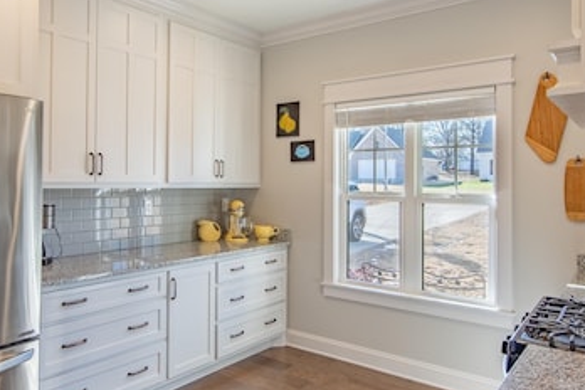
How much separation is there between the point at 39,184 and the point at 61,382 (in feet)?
3.63

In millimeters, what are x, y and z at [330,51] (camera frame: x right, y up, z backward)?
(286, 1147, -3879)

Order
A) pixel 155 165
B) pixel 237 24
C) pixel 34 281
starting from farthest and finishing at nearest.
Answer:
pixel 237 24 → pixel 155 165 → pixel 34 281

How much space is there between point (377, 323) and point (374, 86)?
1751 millimetres

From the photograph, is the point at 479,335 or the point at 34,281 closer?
the point at 34,281

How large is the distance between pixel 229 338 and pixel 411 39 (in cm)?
251

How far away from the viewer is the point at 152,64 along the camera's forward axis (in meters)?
3.26

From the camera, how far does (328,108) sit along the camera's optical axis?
3.89 meters

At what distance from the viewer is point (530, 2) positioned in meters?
3.09

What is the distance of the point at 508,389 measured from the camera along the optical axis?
3.94ft

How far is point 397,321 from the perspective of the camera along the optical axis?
3.66 metres

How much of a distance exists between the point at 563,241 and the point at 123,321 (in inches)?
103

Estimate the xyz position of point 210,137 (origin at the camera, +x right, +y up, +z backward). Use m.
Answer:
(-0.65, 0.46, -3.75)

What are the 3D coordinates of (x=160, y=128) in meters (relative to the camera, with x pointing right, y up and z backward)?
(-0.93, 0.47, -3.34)

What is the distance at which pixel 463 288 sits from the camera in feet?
11.4

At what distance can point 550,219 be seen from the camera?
3.09 m

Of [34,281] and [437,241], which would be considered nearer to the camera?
[34,281]

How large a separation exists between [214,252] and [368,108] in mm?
1573

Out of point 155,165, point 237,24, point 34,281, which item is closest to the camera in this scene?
point 34,281

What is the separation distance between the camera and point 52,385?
245 centimetres

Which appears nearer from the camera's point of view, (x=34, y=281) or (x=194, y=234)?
(x=34, y=281)

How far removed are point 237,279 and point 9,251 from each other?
6.19ft

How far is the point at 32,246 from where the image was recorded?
2.05m
